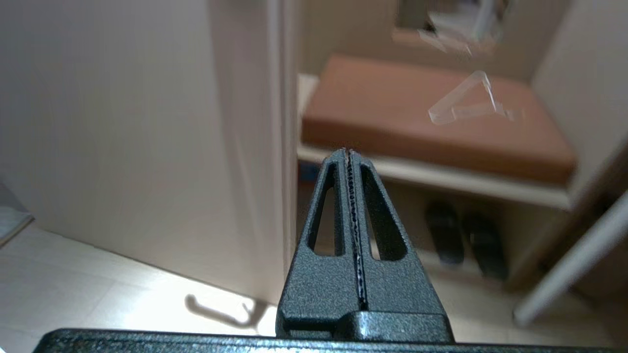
**Question:** Determine whether point column 195, row 34 is located at a distance greater than 870 millimetres from the camera. Return a boolean.
**Answer:** false

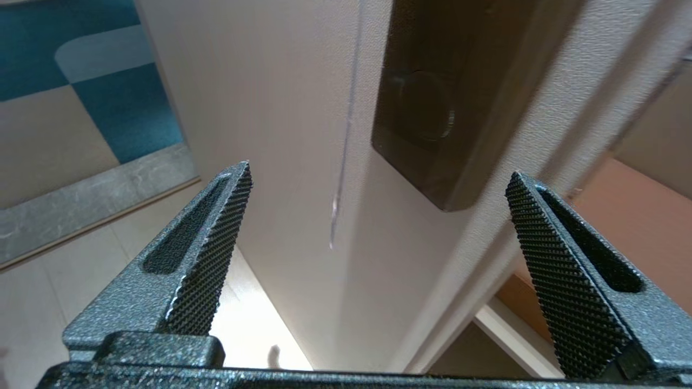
**Question:** Determine whether point column 60, row 159 is located at a distance greater than 3000 millimetres from the camera. Return a boolean.
**Answer:** false

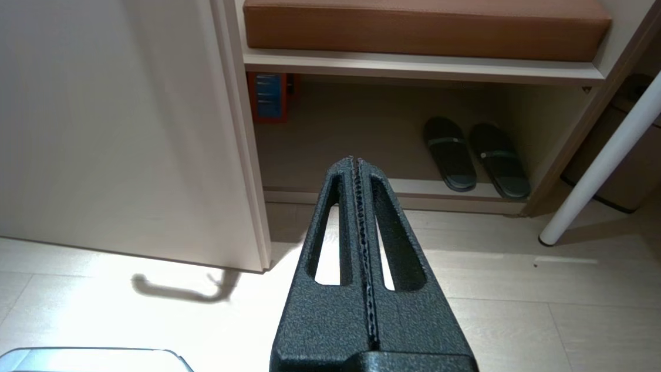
**Question:** Determine whether point column 390, row 71 is located at a distance greater than 1300 millimetres from the camera. Return a boolean.
**Answer:** false

